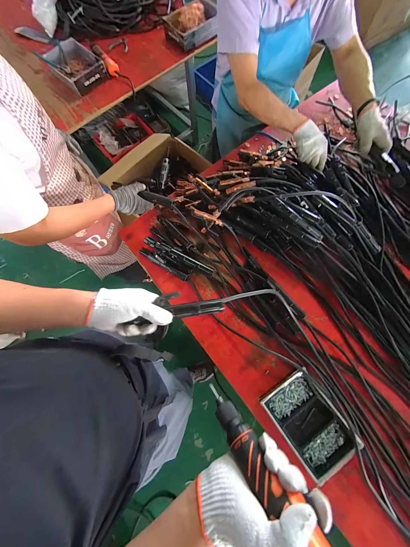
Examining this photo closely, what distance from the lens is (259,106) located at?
715mm

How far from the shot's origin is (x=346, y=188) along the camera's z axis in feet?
2.31

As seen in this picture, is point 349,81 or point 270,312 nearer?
point 270,312

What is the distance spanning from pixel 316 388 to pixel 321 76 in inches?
83.04

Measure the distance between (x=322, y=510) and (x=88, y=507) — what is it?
0.26 meters

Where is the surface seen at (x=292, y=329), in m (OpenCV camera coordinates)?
(0.261, 0.167, 0.622)

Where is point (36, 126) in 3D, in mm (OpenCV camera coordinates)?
(-359, -313, 444)

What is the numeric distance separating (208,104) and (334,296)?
2.02 metres

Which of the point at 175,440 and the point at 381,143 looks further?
the point at 381,143

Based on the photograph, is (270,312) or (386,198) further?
(386,198)

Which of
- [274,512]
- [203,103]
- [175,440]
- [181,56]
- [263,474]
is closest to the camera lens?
[274,512]

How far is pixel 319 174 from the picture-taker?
2.376ft

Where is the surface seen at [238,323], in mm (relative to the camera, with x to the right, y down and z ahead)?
(104, 157, 659)

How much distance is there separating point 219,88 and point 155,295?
1.02 m

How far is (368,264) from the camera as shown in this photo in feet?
2.14

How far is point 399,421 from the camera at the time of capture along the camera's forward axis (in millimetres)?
571

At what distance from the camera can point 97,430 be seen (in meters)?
0.27

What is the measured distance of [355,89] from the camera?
747 millimetres

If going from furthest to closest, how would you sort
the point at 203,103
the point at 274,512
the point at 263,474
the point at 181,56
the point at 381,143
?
the point at 203,103
the point at 181,56
the point at 381,143
the point at 263,474
the point at 274,512

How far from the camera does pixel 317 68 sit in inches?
59.56

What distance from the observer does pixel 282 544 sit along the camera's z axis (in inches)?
7.89

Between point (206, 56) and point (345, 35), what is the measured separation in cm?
188.7

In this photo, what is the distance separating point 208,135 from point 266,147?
116.8 centimetres
